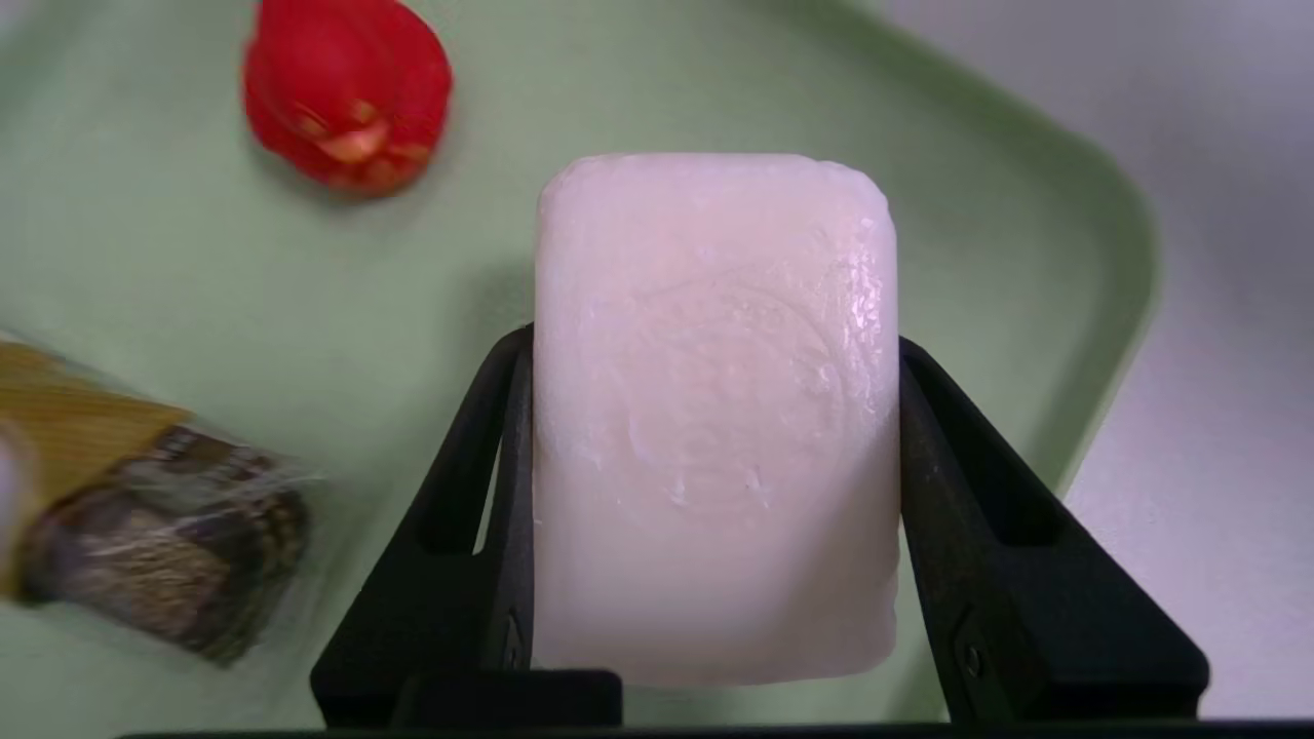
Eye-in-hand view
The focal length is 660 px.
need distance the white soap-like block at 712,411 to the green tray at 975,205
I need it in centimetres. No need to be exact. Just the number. 11
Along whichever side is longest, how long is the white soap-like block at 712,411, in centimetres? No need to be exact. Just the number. 9
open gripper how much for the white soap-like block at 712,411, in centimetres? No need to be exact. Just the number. 6
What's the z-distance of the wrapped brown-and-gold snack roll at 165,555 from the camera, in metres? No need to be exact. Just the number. 0.12
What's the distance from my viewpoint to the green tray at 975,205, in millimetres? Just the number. 170
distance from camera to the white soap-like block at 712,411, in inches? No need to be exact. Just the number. 4
